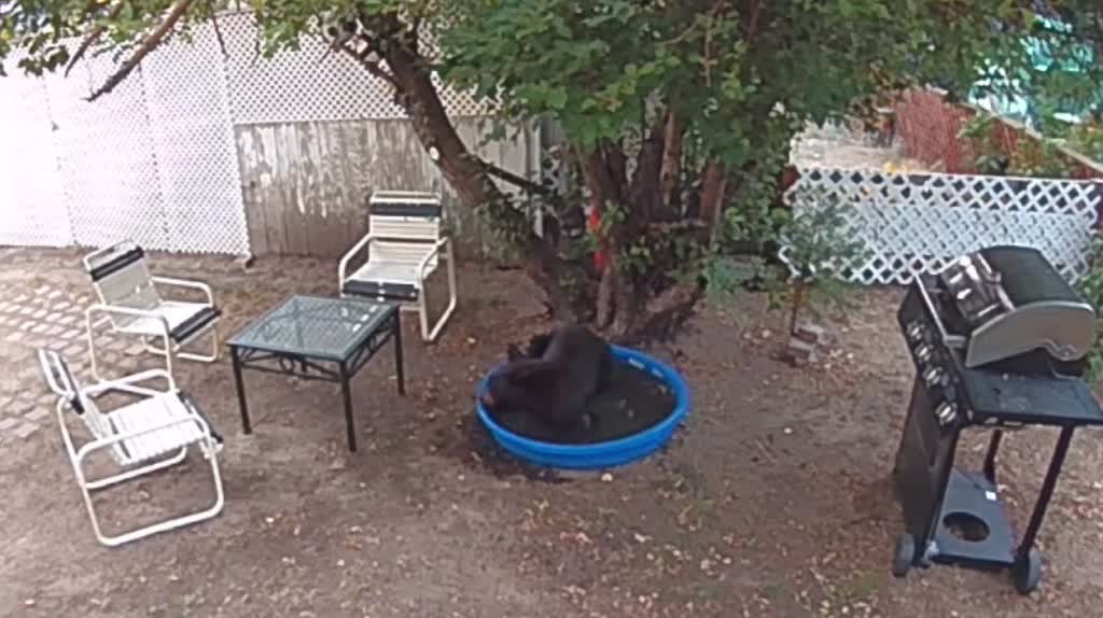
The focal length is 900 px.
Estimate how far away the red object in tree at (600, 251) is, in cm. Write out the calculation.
Edge pixels: (592, 205), (601, 272)
Physical size ≈ 35.1 cm
Size in pixels = sqrt((601 - 592)^2 + (272 - 205)^2) = 68 px
Distance = focal length * physical size / size in pixels = 900 * 35.1 / 68 = 464.6 cm
